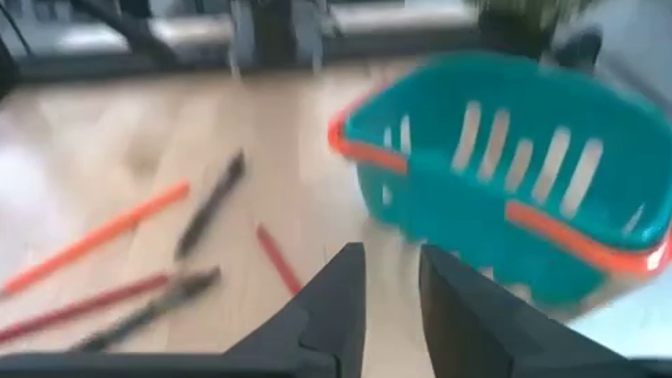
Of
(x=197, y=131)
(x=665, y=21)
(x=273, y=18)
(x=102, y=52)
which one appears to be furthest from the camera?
(x=665, y=21)

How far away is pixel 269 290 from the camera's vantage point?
330 millimetres

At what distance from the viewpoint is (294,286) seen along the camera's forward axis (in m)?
0.330

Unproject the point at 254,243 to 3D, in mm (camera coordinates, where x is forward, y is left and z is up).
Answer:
(366, 66, -45)

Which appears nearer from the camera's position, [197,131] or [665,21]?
[197,131]

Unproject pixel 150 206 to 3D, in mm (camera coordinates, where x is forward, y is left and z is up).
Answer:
(404, 166, -16)

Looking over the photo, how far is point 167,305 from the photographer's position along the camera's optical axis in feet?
1.057

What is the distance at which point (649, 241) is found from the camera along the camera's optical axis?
0.226 m

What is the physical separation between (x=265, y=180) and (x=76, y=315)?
18.7 centimetres

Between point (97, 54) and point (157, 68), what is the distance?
0.286 feet

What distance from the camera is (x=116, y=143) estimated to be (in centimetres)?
48.8

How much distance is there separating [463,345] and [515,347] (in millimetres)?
17

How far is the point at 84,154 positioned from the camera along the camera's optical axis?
47.6cm

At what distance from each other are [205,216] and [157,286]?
0.074 m

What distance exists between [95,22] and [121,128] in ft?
0.666

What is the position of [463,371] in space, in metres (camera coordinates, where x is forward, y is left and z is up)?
(0.077, -0.023, -0.032)

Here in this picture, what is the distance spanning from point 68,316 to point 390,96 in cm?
29.1

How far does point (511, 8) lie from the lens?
435 millimetres

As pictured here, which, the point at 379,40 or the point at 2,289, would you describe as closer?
the point at 2,289

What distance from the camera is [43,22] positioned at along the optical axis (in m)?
0.601

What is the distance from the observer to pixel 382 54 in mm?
599

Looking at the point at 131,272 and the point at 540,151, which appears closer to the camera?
the point at 131,272

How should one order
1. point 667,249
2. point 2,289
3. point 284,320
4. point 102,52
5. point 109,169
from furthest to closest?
point 102,52
point 109,169
point 2,289
point 667,249
point 284,320
